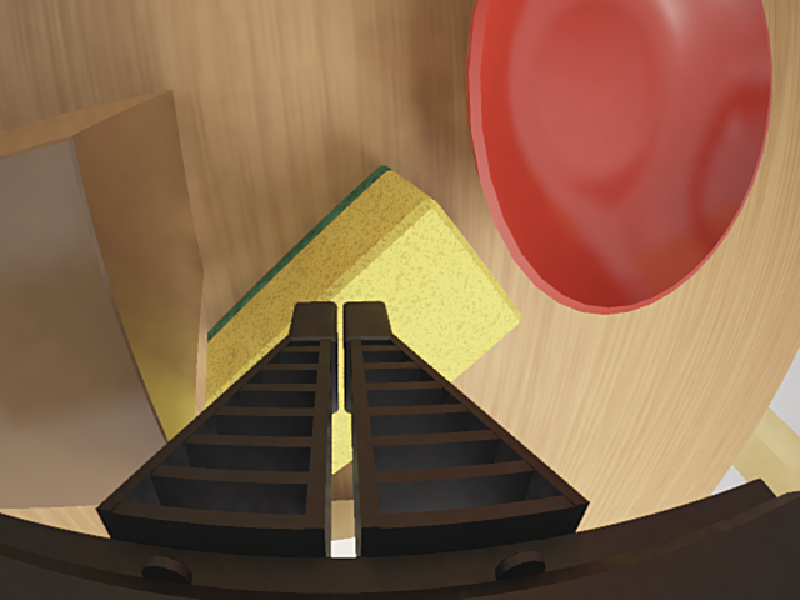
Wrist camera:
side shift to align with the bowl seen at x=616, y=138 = 110 millimeters to the right.
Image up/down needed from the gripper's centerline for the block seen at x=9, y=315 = Up.
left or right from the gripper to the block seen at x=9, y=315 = Left.
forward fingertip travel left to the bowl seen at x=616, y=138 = 68 millimeters.
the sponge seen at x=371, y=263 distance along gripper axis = 13 millimeters.
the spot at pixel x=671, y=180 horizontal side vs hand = Right.
